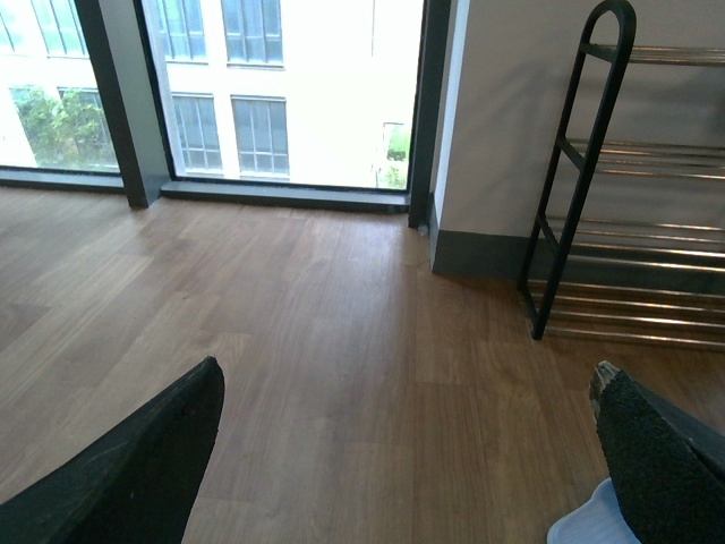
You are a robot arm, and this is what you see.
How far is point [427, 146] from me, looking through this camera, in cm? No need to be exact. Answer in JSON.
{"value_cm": 120}
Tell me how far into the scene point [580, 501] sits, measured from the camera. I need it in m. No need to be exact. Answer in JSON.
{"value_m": 0.59}
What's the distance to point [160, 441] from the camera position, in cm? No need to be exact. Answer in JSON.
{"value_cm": 7}
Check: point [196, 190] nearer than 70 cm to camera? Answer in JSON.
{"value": false}
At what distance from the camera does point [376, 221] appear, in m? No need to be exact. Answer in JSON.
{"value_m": 1.32}
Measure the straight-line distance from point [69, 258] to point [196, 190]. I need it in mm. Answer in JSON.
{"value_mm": 472}
